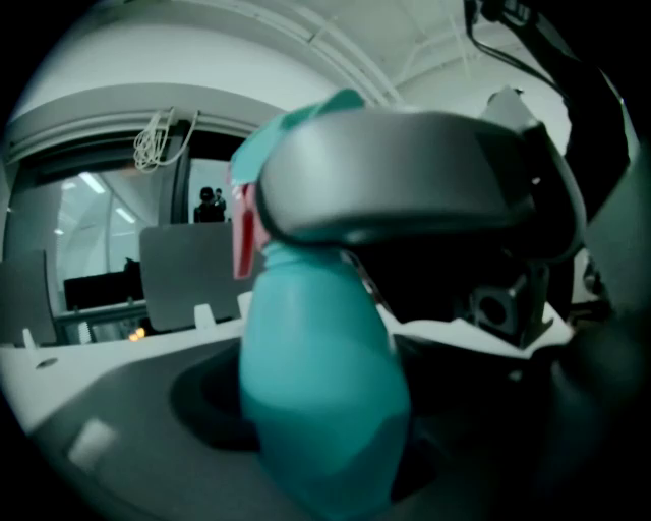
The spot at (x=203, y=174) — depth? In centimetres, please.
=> 78.4
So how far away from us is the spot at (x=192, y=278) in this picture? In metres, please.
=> 0.284
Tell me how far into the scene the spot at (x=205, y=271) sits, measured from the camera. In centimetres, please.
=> 30.3
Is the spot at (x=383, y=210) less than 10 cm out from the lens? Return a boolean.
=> true
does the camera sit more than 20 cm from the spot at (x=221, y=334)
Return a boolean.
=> true
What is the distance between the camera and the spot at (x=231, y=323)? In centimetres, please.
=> 32.8
